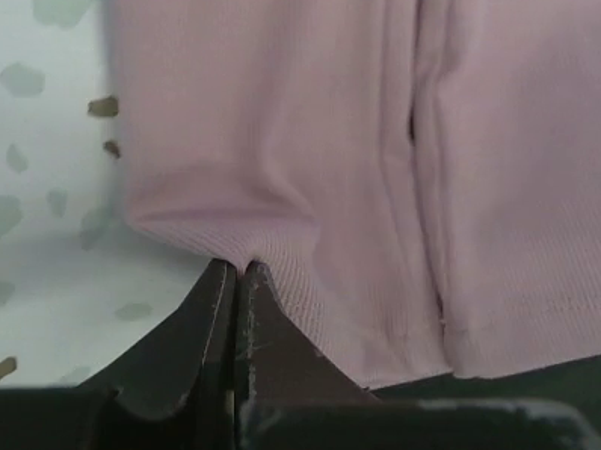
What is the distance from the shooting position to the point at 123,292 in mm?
185

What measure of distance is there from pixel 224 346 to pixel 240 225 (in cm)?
7.2

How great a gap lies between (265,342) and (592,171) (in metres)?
0.154

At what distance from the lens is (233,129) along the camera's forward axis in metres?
0.170

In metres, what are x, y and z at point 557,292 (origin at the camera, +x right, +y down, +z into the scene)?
(0.084, 0.022, 0.199)

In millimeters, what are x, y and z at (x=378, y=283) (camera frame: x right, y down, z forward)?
(26, 20, 205)

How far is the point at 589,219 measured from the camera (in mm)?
197

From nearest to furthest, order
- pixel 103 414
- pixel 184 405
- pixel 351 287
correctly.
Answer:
pixel 103 414 → pixel 184 405 → pixel 351 287

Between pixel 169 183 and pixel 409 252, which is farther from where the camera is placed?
pixel 409 252

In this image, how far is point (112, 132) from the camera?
16.2cm

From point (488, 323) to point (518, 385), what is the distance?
0.378ft

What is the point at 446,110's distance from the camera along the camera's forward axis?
19.3cm

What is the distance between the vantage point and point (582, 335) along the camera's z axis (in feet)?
0.645

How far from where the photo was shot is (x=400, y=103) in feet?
0.623

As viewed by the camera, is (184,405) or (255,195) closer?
(184,405)

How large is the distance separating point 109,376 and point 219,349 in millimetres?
18

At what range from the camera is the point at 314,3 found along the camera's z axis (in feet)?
0.548

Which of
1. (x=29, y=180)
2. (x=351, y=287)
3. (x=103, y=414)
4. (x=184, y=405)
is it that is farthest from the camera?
(x=351, y=287)

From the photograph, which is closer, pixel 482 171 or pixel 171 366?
pixel 171 366

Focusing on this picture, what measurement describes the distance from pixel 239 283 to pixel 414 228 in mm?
94

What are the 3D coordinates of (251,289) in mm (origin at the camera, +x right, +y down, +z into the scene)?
(-10, 13, 121)

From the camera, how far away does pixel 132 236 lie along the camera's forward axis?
0.179 meters

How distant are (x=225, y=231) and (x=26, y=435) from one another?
0.415 ft
